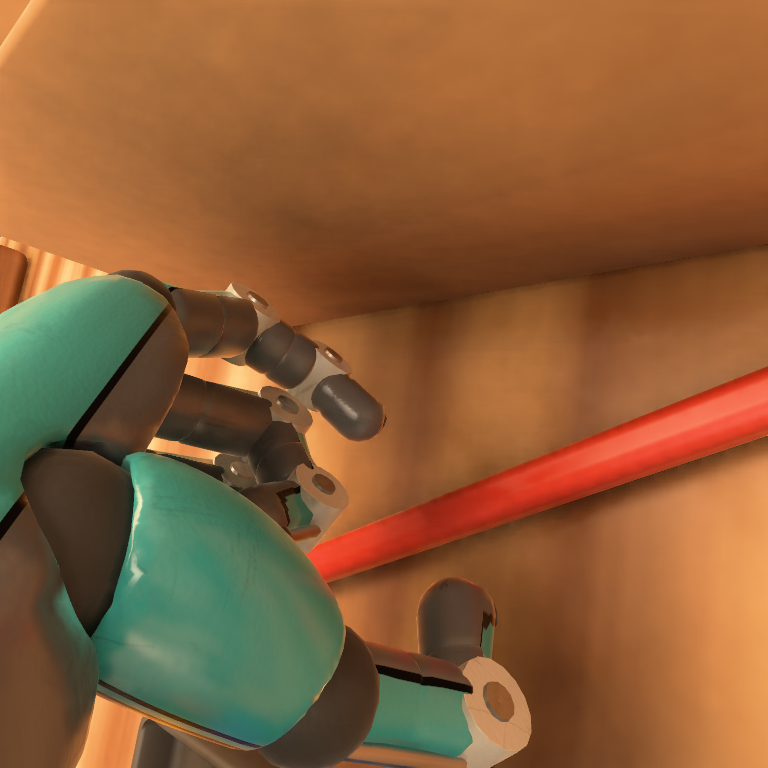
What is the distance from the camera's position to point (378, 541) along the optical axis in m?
0.13

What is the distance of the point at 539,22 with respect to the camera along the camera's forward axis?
63 millimetres

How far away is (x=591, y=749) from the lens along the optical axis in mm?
102

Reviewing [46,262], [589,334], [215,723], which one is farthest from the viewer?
[46,262]

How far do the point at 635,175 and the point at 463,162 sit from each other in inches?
0.85

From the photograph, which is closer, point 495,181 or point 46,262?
point 495,181

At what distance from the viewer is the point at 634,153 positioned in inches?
3.21

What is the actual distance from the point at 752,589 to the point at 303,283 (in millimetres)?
100

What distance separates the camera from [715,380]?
10.1cm

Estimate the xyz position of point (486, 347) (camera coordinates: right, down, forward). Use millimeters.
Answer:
(20, -7, 136)

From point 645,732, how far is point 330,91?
0.09 m

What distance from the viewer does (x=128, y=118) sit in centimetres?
9.1

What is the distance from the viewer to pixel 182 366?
76 mm

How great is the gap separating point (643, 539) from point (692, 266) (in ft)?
0.14

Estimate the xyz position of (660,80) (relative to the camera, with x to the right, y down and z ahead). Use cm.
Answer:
(2.7, -3.0, 6.8)

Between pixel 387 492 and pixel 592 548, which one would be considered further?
pixel 387 492

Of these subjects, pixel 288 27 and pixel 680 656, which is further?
pixel 680 656

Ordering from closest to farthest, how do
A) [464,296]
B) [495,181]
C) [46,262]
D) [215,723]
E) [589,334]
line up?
[215,723] < [495,181] < [589,334] < [464,296] < [46,262]

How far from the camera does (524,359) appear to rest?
0.420ft

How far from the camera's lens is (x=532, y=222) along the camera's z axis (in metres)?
0.10

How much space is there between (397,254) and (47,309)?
66 mm

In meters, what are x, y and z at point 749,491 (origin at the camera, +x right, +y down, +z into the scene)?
(0.050, 0.015, 0.094)

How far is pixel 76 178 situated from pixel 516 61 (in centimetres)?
7.7
